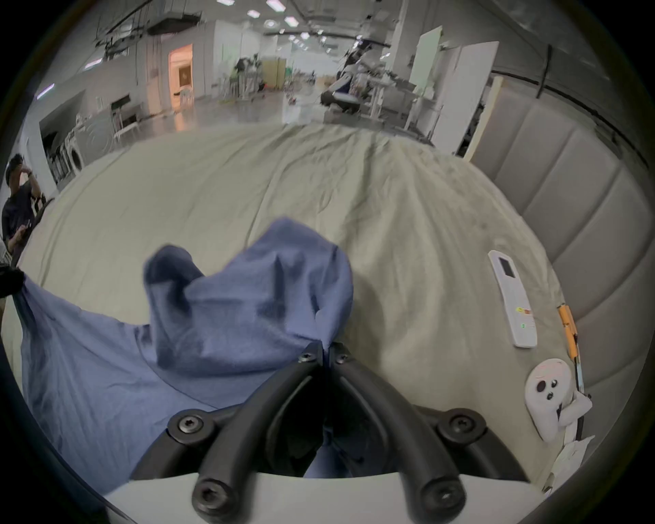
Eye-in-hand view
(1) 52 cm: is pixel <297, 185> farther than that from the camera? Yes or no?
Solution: no
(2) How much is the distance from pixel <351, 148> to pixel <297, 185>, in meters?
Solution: Estimated: 0.193 m.
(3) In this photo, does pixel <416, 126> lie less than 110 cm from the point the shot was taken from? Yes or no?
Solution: no
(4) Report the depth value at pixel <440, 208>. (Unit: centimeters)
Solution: Somewhere near 26.1 cm.
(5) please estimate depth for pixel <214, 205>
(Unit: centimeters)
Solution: That's 21.0 cm.
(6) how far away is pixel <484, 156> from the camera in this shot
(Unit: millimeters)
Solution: 435 mm, roughly.
